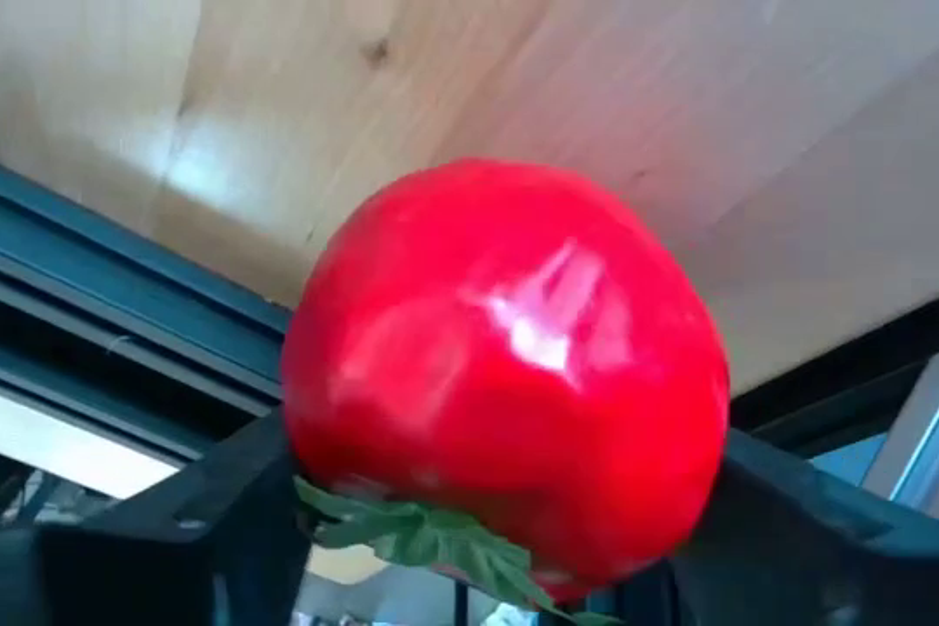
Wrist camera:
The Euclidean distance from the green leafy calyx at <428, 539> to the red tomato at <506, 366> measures 2.5 centimetres.
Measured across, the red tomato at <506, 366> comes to 5.9 centimetres.
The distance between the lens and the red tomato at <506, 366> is 6.6 centimetres.
